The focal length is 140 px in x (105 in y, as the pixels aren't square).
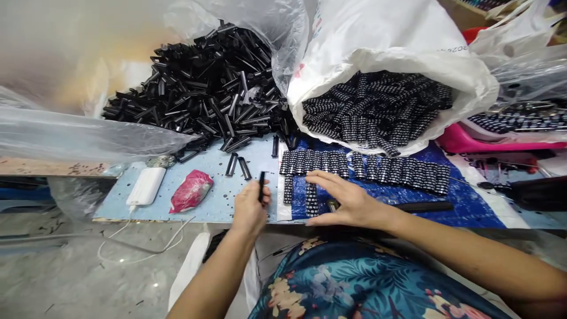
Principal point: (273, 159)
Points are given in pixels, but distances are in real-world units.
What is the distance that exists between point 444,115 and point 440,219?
1.087 feet

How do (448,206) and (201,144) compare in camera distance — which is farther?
(201,144)

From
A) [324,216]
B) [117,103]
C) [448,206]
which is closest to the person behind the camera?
[324,216]

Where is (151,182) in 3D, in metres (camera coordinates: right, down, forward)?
(-0.378, 0.096, 0.427)

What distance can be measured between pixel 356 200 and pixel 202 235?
18.06 inches

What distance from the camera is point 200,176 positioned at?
38.7 cm

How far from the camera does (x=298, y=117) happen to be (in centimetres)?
34.7

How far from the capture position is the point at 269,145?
46.6 centimetres

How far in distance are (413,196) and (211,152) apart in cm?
58.8

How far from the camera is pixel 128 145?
1.358ft

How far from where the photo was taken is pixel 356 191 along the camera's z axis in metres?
0.223

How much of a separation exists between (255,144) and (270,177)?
16.9cm

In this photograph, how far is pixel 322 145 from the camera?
16.78 inches

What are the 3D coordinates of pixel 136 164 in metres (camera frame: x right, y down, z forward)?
(-0.523, 0.025, 0.524)

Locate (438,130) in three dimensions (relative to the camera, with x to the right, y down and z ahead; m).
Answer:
(0.365, -0.083, 0.306)

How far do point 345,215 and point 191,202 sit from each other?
0.354 metres

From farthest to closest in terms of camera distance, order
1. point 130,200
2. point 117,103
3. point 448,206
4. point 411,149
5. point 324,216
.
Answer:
point 117,103 > point 130,200 > point 411,149 > point 448,206 > point 324,216

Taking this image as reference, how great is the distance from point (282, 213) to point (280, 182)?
0.319 ft

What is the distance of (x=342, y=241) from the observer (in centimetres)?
32.1

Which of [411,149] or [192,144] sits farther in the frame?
[192,144]

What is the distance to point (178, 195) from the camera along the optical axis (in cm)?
35.7

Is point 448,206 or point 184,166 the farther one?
point 184,166

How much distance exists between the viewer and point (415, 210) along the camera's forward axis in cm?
31.0
